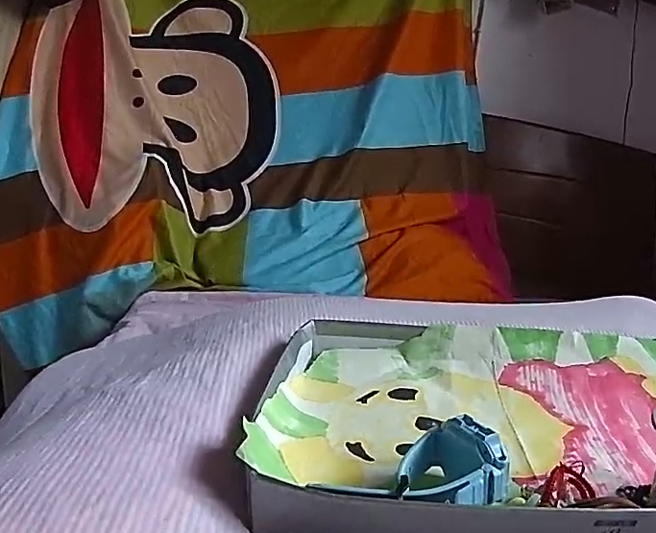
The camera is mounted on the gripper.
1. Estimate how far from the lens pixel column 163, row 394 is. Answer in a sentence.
The distance from the camera to pixel column 163, row 394 is 0.35m.
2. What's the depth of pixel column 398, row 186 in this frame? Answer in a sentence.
From where the picture was taken, pixel column 398, row 186 is about 1.48m away.
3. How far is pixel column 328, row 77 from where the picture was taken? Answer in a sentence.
The depth of pixel column 328, row 77 is 1.54m.
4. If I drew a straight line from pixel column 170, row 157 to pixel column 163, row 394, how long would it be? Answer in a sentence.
The vector from pixel column 170, row 157 to pixel column 163, row 394 has a length of 1.09m.
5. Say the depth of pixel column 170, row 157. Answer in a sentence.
Pixel column 170, row 157 sits 1.35m from the camera.
